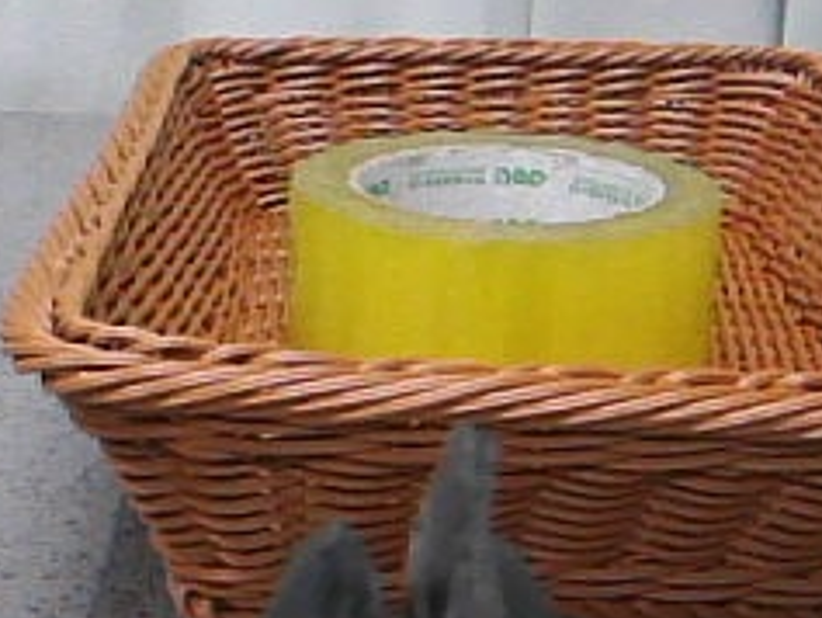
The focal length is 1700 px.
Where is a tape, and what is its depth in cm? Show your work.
Position in the image: (438, 244)
Edge pixels: (294, 241), (717, 254)
Size in pixels = sqrt((717 - 294)**2 + (254 - 241)**2) = 423 px
Physical size ~ 10.4 cm
Depth = focal length * physical size / size in pixels = 1700 * 10.4 / 423 = 41.8 cm
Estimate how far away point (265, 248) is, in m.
0.558
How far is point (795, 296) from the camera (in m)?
0.522
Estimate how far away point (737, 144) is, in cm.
60.7
